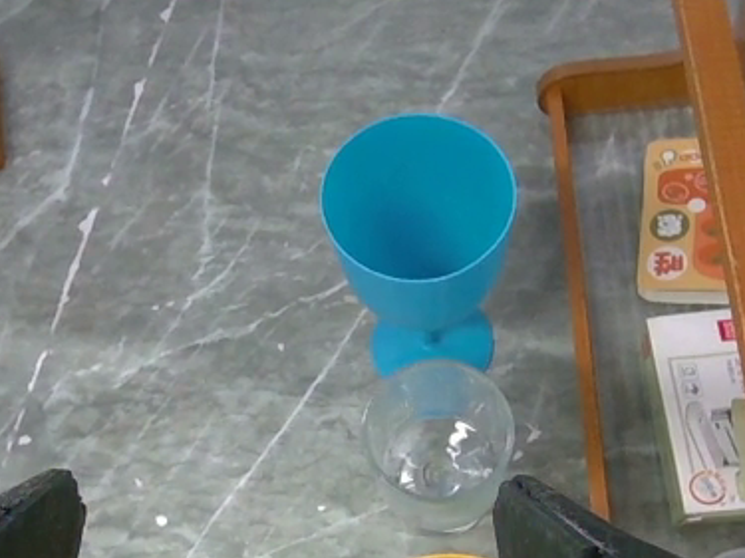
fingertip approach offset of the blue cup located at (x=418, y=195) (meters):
0.24
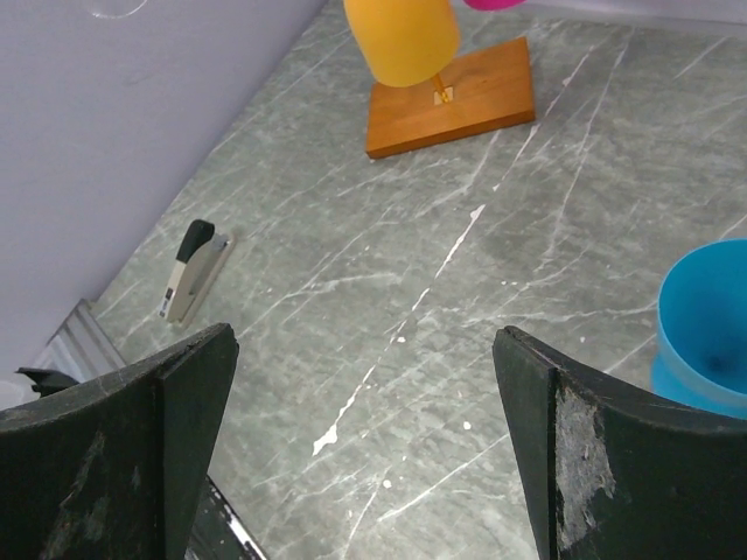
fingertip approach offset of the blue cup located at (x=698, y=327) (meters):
0.09
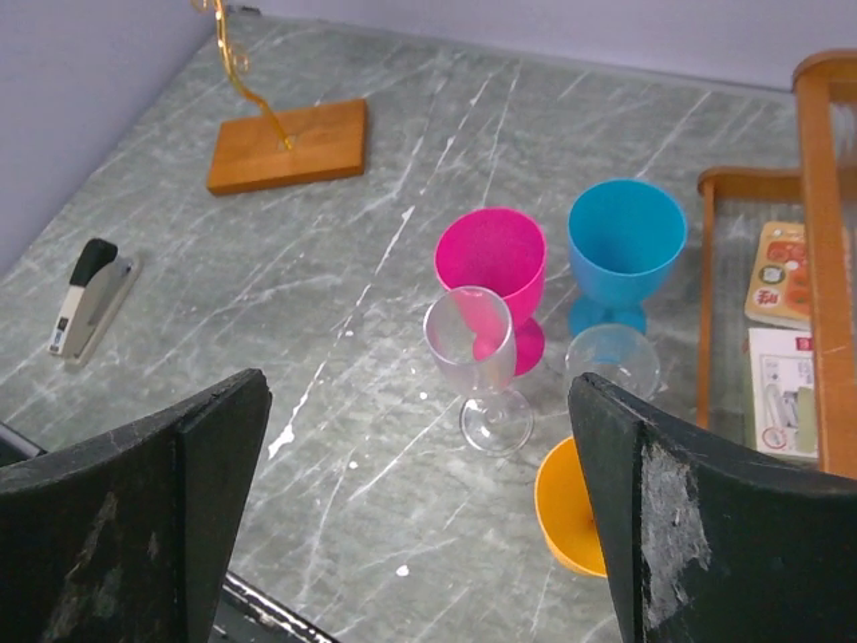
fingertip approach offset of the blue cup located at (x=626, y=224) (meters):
0.25
